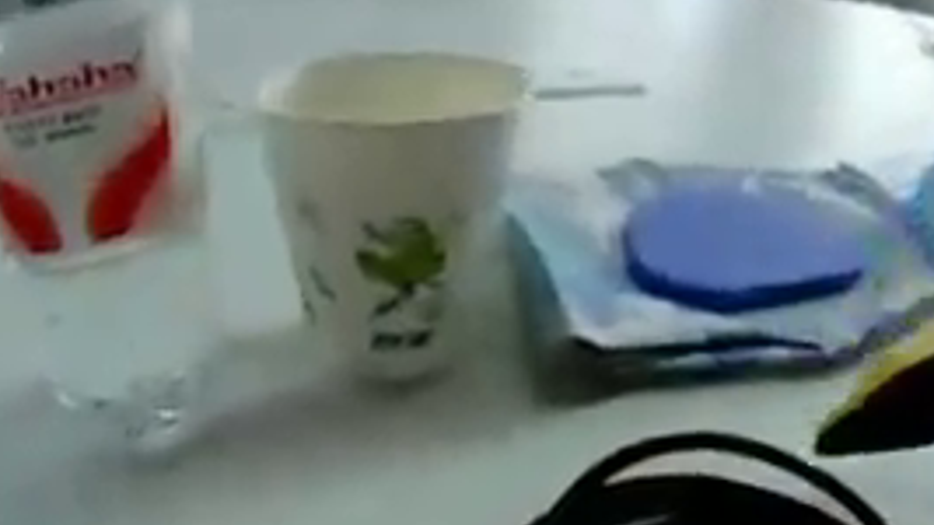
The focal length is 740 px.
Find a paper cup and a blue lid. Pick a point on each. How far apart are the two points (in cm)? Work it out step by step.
Paper cup: pixel (390, 145), depth ≈ 16.0 cm
Blue lid: pixel (708, 246), depth ≈ 26.4 cm
Difference across the image ≈ 10.3 cm
Depth difference = 26.4 − 16.0 = 10.4 cm
Total distance = √(difference across the image² + depth difference²) = √(10.3² + 10.4²) = 14.6 cm
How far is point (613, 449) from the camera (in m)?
0.196
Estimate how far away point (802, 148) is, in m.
0.407
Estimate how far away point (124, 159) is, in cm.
13.6
